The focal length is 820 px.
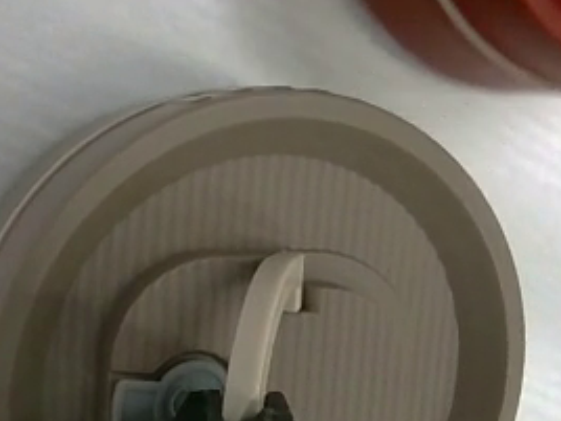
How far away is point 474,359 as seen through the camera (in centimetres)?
16.8

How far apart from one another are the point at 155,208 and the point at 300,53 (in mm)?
88

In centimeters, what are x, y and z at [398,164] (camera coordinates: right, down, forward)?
(2.2, -0.8, 15.6)

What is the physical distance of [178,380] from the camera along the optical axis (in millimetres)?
141

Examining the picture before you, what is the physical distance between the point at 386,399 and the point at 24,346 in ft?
0.236

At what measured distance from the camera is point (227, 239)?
147 millimetres

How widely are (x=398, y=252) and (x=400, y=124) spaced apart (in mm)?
25

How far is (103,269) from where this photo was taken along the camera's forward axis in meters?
0.139

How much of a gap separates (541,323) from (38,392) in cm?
17.5

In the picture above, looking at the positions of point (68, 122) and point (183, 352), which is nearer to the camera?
point (183, 352)

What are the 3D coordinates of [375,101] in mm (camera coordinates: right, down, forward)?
(25, -29, 226)

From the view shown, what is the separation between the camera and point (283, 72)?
0.214 m

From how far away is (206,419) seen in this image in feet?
0.406

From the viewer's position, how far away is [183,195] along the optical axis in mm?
143

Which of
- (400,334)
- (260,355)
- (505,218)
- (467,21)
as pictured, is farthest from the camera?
(505,218)

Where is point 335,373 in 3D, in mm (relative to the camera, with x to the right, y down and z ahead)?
(11, 31, 155)

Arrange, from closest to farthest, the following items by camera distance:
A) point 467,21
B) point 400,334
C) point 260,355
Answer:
point 260,355 < point 400,334 < point 467,21

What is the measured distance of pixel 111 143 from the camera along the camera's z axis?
0.139m

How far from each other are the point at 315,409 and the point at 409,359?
0.022 m

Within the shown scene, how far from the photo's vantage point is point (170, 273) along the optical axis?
140 millimetres

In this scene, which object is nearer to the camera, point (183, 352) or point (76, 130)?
point (183, 352)

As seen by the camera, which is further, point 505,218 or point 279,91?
point 505,218

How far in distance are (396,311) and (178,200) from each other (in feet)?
0.160
